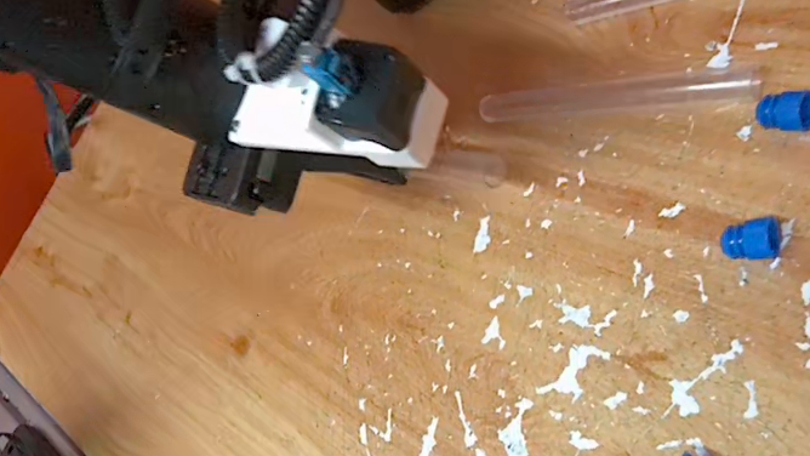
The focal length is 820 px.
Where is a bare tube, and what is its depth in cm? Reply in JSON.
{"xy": [708, 86], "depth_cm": 37.7}
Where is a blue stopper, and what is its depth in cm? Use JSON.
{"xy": [749, 243], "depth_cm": 33.4}
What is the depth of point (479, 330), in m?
0.410
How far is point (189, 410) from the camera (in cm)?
51.3
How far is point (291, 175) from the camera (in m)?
0.386
